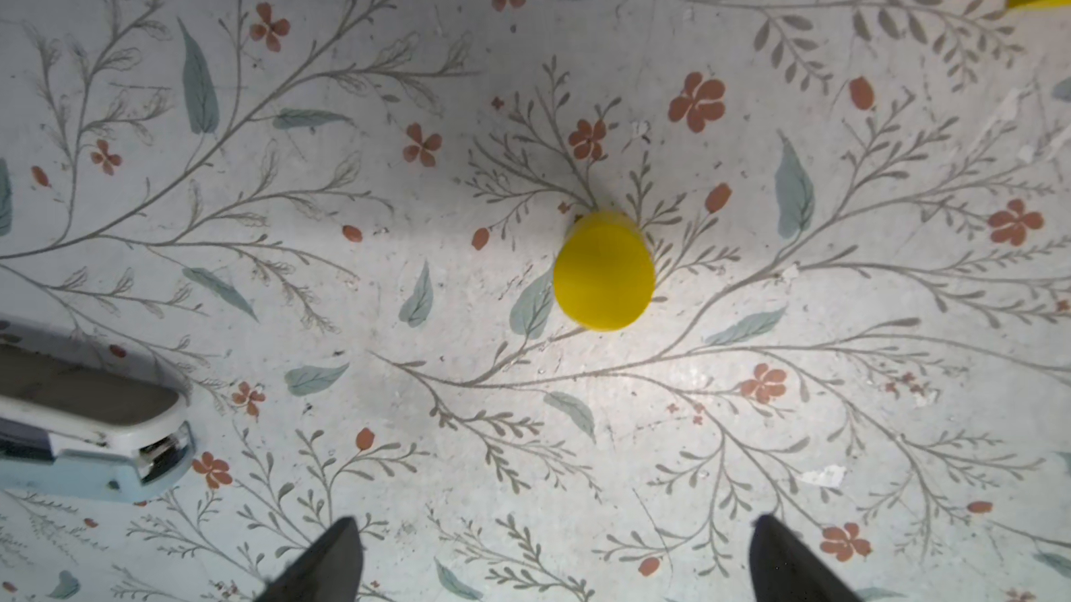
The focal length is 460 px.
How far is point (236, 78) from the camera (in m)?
0.161
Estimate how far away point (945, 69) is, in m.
0.133
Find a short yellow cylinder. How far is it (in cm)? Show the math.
Position in the image: (603, 271)
Edge pixels: (561, 250), (653, 293)
Size in the image = sqrt((653 - 561)^2 + (293 - 250)^2) = 102 px
Physical size: about 2.9 cm
Distance from the camera = focal length * physical size / size in the image = 460 * 2.9 / 102 = 13.1 cm
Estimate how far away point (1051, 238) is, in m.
0.142
